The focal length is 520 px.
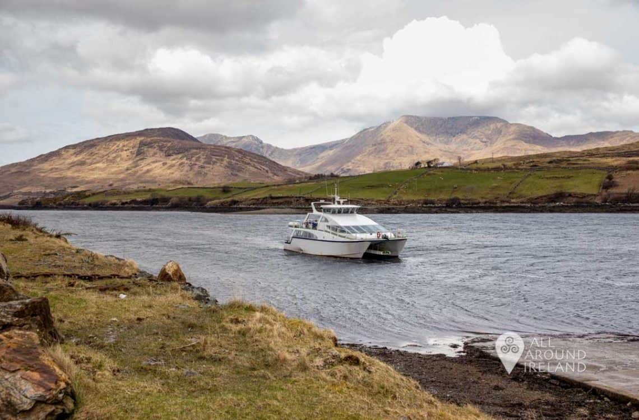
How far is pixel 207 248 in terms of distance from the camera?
216ft

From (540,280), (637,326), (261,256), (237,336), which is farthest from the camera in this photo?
(261,256)

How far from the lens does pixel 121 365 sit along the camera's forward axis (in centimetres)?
1310

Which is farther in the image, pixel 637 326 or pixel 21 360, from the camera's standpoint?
pixel 637 326

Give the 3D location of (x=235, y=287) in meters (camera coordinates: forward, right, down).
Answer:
(38.12, -6.23, 5.73)

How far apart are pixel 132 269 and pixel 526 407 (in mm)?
24503

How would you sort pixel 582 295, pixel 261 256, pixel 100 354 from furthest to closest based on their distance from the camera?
1. pixel 261 256
2. pixel 582 295
3. pixel 100 354

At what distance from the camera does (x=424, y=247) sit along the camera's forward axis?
65.3m

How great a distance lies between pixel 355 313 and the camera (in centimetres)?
3003

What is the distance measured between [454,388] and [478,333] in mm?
9555

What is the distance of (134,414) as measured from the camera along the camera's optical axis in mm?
10008

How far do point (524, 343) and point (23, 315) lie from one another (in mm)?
19624

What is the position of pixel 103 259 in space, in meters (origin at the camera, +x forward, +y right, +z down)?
(36.56, -15.29, 3.47)

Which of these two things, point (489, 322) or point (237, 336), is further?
point (489, 322)

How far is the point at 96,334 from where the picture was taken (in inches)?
621

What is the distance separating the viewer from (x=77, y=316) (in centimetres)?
1727

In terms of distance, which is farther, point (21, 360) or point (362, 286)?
point (362, 286)

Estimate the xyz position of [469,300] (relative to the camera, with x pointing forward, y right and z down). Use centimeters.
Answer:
(3362, 976, 589)

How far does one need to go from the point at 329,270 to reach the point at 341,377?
34.6 m

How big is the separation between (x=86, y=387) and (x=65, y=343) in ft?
11.2

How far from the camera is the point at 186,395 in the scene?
37.9ft

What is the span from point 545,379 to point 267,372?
9.73 metres

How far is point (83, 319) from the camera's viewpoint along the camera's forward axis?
1705 centimetres
